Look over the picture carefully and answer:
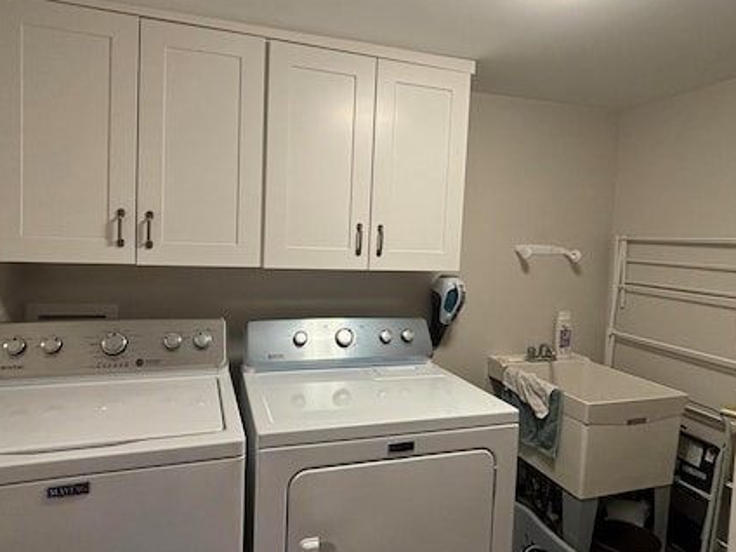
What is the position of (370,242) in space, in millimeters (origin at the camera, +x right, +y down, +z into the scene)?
(8, -136, 1831)

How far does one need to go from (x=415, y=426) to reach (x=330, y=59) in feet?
4.31

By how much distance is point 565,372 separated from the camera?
2471mm

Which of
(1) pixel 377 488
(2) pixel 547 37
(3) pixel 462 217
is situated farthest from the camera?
(3) pixel 462 217

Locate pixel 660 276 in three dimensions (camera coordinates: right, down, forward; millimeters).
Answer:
(1487, 1, 2401)

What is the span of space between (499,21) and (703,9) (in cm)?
61

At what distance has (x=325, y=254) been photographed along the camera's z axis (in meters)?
1.77

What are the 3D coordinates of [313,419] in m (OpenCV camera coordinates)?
(-0.16, 0.40, 1.32)

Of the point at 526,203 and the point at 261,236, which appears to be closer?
the point at 261,236

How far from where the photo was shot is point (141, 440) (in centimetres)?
111

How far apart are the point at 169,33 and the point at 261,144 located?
0.46m

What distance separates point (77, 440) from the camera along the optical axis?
3.58 feet

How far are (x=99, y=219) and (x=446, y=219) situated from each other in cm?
129

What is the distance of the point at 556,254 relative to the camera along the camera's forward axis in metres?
2.55

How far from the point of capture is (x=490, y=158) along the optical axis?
239 centimetres

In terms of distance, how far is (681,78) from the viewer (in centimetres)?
209

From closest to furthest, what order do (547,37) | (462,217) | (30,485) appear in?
(30,485) < (547,37) < (462,217)

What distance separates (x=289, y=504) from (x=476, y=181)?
1.75 m

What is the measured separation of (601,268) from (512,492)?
1.62 metres

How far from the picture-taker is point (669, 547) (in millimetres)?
2252

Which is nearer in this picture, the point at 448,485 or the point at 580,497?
the point at 448,485

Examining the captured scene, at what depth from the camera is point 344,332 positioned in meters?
1.87

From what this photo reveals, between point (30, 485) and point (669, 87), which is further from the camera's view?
point (669, 87)
